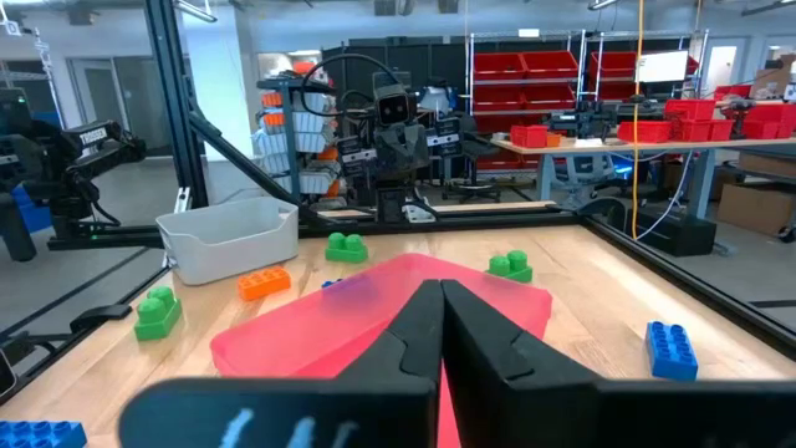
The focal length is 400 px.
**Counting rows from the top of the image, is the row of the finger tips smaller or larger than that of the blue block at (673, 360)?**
smaller

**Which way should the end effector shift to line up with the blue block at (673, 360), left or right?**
right

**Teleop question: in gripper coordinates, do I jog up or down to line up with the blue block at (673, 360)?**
down

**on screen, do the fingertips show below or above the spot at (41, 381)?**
above

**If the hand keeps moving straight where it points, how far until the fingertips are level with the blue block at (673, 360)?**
about 18.9 cm

